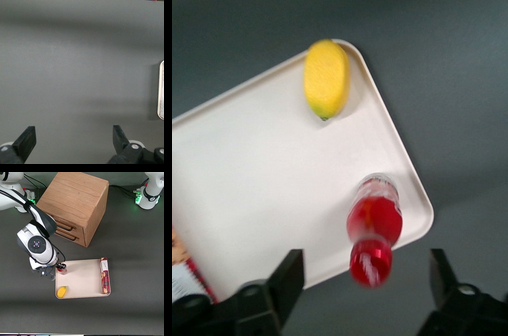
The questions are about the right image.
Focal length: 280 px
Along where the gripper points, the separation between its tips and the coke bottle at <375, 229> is 6 centimetres.
